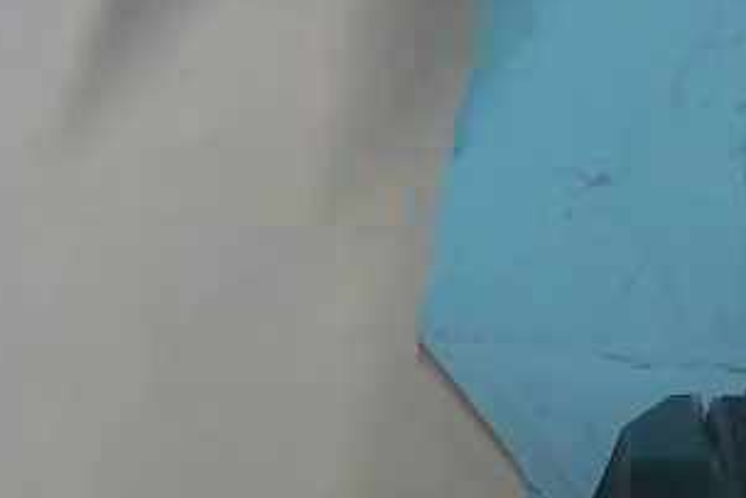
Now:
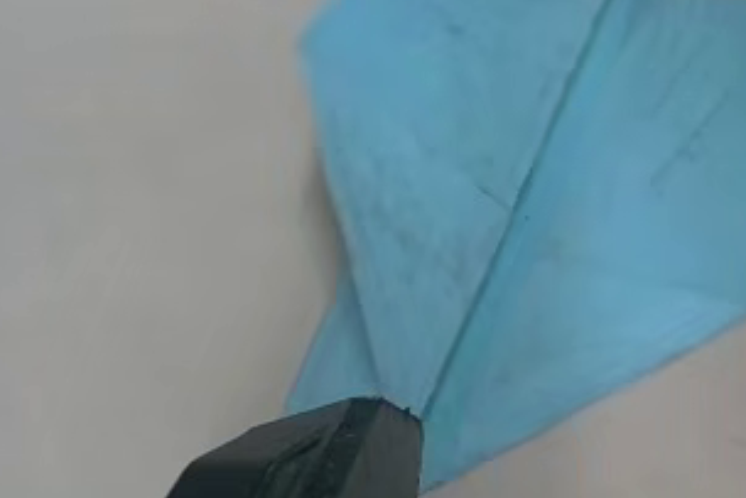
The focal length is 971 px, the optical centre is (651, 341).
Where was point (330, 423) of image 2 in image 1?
on the gripper
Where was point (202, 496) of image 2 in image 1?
on the gripper
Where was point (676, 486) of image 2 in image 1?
out of view
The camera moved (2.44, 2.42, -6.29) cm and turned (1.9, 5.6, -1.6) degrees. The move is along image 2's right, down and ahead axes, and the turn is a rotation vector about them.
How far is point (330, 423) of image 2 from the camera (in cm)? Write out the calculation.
Match in image 1: it moves with the camera, so can't triangulate
Depth ≈ 8.5 cm
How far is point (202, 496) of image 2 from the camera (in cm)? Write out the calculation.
Match in image 1: it moves with the camera, so can't triangulate
Depth ≈ 7.0 cm
